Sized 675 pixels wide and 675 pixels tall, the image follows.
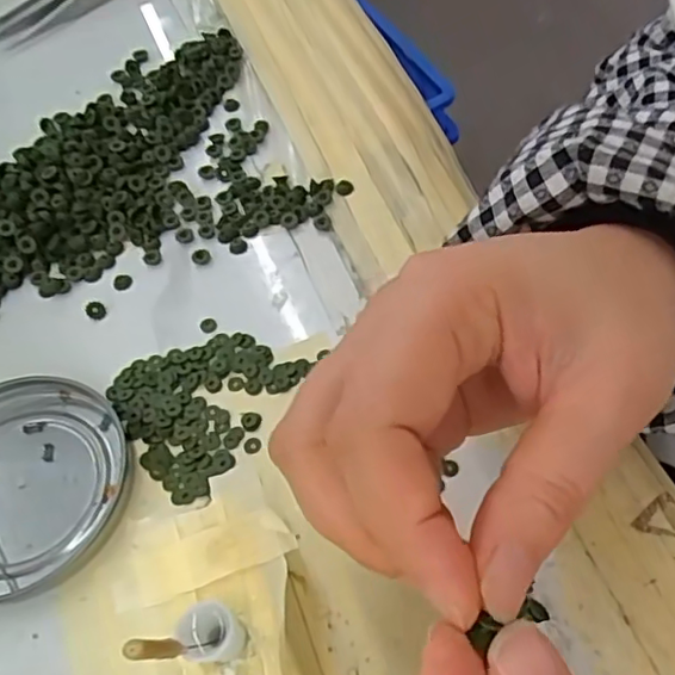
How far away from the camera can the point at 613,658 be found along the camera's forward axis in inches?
7.37

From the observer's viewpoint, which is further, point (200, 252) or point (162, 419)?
point (200, 252)

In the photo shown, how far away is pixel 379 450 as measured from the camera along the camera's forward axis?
0.132 meters

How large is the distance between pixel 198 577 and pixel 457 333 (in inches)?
4.10

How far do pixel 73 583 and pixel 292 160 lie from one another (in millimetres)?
190

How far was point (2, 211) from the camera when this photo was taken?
1.049ft

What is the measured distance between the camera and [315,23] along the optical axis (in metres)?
0.362

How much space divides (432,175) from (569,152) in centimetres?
11.5

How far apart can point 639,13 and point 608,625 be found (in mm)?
1945

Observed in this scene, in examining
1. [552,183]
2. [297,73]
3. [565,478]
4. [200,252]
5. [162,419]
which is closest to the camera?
[565,478]

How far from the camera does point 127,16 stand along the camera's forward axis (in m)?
0.409

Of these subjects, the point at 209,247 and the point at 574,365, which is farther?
the point at 209,247

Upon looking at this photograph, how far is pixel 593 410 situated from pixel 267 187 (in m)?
0.203

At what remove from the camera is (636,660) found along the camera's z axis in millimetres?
186

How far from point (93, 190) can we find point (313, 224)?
0.307ft

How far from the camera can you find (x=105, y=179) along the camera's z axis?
0.321 meters

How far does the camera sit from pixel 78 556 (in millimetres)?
239

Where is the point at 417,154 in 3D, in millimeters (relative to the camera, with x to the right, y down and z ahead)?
(37, -78, 306)

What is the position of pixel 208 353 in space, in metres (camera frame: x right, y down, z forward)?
(-0.046, 0.007, 0.273)

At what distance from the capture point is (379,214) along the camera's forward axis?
11.44 inches

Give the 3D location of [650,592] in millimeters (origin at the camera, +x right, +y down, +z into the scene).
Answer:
(96, 79, 194)

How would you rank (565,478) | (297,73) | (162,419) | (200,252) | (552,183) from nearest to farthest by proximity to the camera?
(565,478), (552,183), (162,419), (200,252), (297,73)

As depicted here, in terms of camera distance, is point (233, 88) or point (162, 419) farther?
point (233, 88)
